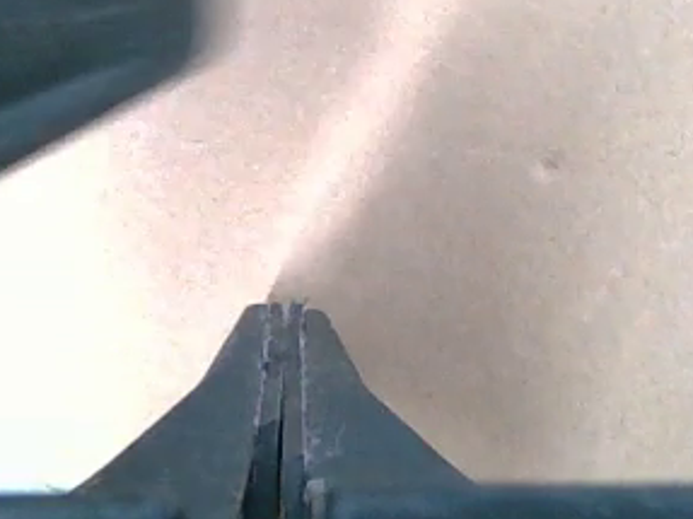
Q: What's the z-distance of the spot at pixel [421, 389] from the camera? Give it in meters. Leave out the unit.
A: 0.150
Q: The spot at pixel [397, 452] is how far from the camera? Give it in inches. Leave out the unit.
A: 3.5
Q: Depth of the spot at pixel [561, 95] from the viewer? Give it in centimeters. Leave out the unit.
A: 14.4
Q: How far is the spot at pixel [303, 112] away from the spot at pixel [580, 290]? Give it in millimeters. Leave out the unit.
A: 52
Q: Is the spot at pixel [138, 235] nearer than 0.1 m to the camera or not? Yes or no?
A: No
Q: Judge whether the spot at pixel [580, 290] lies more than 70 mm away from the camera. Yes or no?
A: Yes
